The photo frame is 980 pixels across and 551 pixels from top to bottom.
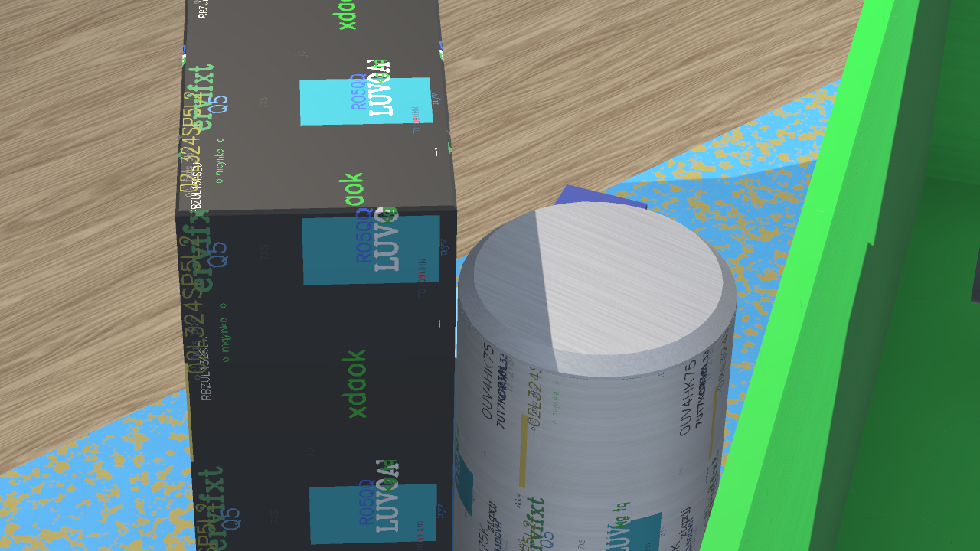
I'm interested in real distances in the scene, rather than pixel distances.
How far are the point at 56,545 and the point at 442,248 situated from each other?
9.97 inches

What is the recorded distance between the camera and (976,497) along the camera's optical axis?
31.82 inches

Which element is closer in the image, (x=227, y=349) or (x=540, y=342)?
(x=227, y=349)

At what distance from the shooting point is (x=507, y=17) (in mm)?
2256

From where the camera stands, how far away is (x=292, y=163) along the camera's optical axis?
58.5cm

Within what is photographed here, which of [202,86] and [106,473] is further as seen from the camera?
[106,473]

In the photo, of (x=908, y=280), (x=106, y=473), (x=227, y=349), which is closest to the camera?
(x=227, y=349)

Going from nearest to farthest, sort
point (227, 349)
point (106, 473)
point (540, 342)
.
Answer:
point (227, 349) → point (540, 342) → point (106, 473)

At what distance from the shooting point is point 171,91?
216.0 cm

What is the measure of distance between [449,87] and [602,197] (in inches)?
51.06

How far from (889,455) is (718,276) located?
13.4 centimetres

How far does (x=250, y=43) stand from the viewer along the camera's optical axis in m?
0.622

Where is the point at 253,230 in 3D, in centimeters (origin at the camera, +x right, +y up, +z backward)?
(-5.0, 0.9, -57.4)

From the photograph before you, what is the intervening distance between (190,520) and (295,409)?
0.202 m

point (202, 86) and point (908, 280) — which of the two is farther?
point (908, 280)

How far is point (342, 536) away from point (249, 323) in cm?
6.7

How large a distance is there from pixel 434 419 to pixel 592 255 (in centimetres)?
12.5

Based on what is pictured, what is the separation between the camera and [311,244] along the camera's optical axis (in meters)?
0.577

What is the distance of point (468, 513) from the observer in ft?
2.445

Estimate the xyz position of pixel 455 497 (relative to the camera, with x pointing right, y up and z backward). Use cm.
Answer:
(-1.0, -6.2, -75.8)

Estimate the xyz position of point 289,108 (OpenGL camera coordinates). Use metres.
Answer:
(-0.045, 0.037, -0.601)

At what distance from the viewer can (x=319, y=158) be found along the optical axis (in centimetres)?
58.7

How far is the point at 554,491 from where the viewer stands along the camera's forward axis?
0.715 metres
